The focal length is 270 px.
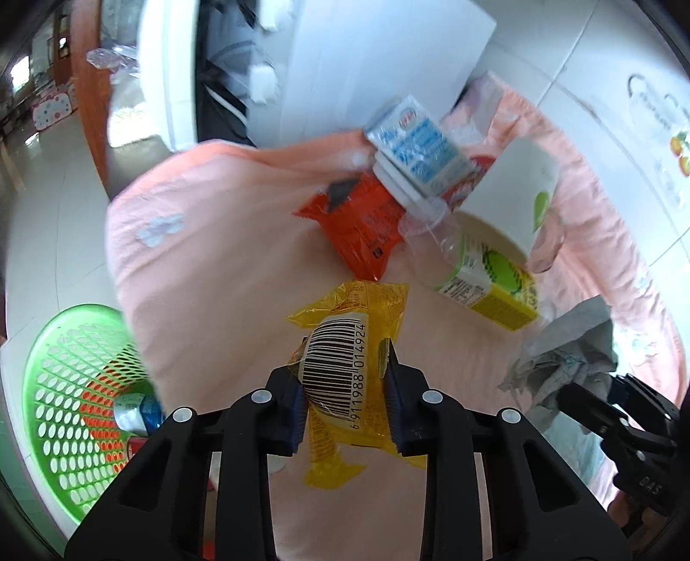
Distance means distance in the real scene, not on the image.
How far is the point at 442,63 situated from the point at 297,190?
0.23 meters

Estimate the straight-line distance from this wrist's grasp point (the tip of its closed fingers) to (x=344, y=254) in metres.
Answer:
0.07

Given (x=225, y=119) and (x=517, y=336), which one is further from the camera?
(x=225, y=119)

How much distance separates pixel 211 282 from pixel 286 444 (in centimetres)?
13.1

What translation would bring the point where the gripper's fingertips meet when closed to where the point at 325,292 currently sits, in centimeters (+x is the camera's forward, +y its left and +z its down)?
(4.9, 1.6, -2.6)

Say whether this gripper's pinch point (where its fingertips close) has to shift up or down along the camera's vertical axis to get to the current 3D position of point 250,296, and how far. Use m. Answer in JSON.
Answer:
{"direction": "up", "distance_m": 0.024}

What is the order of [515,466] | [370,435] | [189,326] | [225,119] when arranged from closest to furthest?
[515,466] < [370,435] < [189,326] < [225,119]

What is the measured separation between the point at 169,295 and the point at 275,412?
12.7 centimetres

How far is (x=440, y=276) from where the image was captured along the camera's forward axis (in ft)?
0.63

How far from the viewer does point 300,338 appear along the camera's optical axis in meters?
0.16

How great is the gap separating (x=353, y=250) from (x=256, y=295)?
0.234ft

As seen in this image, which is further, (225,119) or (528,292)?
(225,119)

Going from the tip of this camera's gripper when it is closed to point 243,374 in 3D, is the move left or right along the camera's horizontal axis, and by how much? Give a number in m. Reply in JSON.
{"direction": "left", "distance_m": 0.061}

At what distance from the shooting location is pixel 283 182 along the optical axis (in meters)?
0.22

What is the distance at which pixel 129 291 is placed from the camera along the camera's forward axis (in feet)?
0.47

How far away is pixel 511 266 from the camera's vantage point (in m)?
0.19

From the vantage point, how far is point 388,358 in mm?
96

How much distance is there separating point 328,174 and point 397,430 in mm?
220

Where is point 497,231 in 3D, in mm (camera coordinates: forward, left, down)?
(156, -100, -32)

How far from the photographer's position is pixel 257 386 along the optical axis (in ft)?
0.45

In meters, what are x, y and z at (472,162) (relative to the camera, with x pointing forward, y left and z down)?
(0.232, -0.128, -0.122)

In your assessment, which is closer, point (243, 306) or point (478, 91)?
point (243, 306)

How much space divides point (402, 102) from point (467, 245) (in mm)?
141

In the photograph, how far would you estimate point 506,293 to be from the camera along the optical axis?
0.584ft

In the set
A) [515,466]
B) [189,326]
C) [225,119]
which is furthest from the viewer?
[225,119]

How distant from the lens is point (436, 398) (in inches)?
2.94

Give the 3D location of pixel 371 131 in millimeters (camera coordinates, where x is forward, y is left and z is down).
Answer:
(215, -21, -136)
